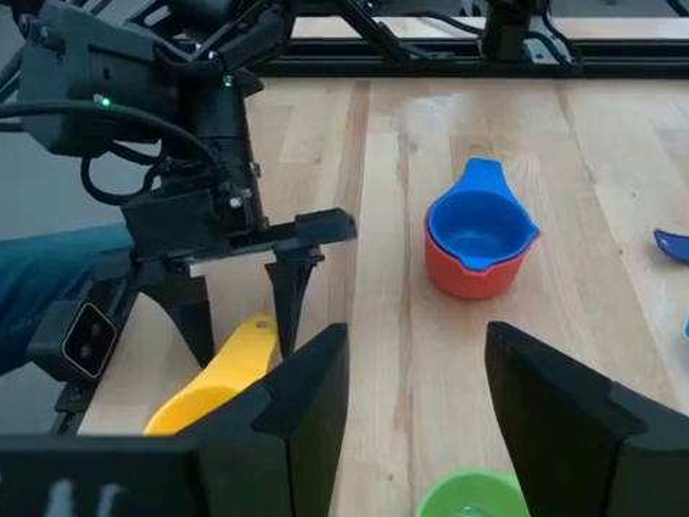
Q: Determine whether point [475, 450] is located at a distance greater than 100 mm from the camera. Yes or no?
A: yes
Q: State how much farther from the camera point [391, 61] is than point [530, 259]. Measure in millimetres. Roughly is fine. Digits only.
A: 201
Q: Depth to point [546, 356], please. Measure in millimetres. Roughly is fine. Digits only.
A: 82
Q: Estimate, in the real 3D scene, the distance from point [475, 450] to point [546, 356]. Measure in millimetres. Roughly is fine. Digits only.
A: 247
